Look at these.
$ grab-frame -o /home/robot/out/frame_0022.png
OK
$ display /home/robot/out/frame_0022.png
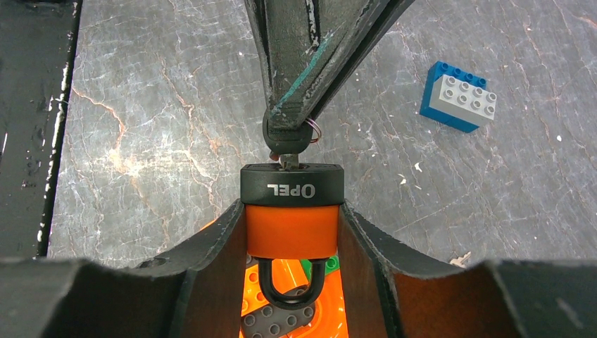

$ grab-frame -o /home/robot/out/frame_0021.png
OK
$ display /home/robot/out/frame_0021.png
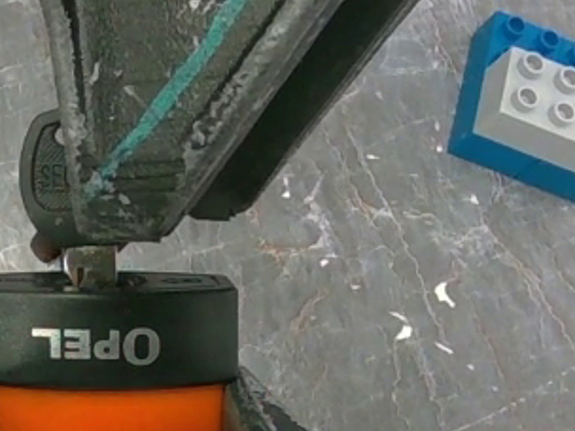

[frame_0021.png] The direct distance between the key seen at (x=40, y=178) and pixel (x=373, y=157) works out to 24 cm.
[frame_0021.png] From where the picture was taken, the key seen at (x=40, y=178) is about 13 cm away.
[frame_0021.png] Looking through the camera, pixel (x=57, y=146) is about 13 cm away.
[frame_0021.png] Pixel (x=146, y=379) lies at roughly 13 cm from the camera.
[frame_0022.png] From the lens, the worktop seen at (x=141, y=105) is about 29 cm away.
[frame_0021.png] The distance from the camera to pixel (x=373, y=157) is 36 cm.
